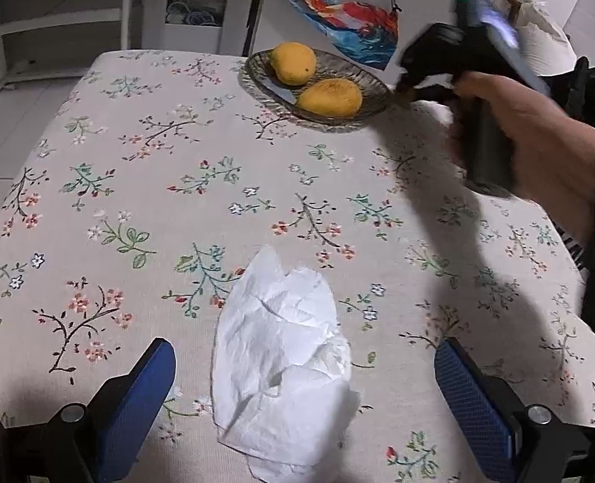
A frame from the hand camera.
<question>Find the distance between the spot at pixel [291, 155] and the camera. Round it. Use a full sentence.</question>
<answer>Looking through the camera, the spot at pixel [291, 155] is about 25 centimeters away.</answer>
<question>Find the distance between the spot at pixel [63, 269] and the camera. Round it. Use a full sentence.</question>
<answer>Looking through the camera, the spot at pixel [63, 269] is about 15 centimeters away.</answer>
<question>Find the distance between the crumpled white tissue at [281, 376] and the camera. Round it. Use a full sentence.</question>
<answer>Looking through the camera, the crumpled white tissue at [281, 376] is about 14 centimeters away.</answer>
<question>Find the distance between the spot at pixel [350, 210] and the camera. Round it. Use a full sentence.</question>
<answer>Looking through the camera, the spot at pixel [350, 210] is about 23 centimeters away.</answer>
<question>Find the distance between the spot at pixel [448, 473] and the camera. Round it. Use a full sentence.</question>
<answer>Looking through the camera, the spot at pixel [448, 473] is about 13 centimeters away.</answer>
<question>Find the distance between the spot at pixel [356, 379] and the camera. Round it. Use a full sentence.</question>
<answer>Looking through the camera, the spot at pixel [356, 379] is about 16 centimeters away.</answer>
